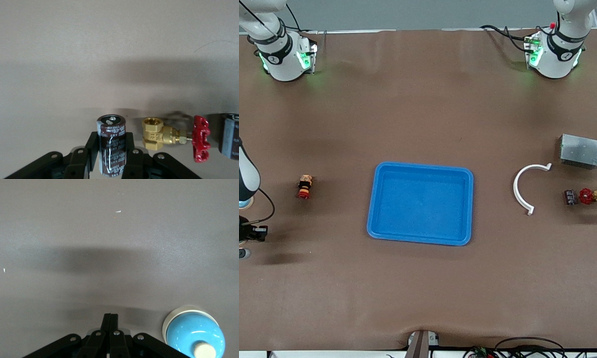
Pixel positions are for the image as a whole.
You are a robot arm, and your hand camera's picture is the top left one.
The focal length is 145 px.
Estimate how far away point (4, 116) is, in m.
0.221
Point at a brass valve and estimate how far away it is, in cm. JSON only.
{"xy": [158, 133], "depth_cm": 17.2}
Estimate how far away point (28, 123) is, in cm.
21.9
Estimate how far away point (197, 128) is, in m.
0.149
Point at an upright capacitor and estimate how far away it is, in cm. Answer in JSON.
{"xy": [111, 144], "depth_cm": 14.2}
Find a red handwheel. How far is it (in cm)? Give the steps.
Pixel: (201, 138)
Edges: (200, 116), (201, 162)
Span in pixels = sqrt((201 - 200)^2 + (162 - 116)^2) = 46 px
Physical span ≈ 4.8 cm
Distance = focal length * physical span / span in pixels = 145 * 4.8 / 46 = 15.1 cm
